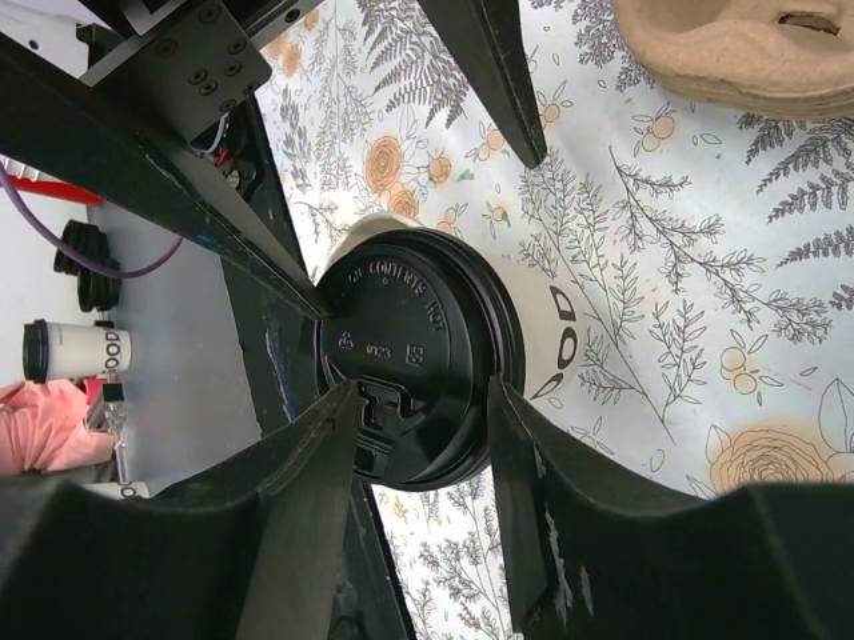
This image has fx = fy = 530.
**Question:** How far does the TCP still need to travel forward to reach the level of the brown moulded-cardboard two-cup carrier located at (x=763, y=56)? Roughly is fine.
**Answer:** 3 in more.

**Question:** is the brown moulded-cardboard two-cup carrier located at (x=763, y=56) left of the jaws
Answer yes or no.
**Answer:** No.

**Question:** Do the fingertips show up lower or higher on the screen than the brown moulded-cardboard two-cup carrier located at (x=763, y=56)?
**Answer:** In the picture, the fingertips appear lower than the brown moulded-cardboard two-cup carrier located at (x=763, y=56).

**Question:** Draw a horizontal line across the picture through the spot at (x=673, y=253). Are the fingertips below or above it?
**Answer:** In the picture, the fingertips are below the spot at (x=673, y=253).

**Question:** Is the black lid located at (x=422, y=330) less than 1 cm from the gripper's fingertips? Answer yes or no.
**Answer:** No.

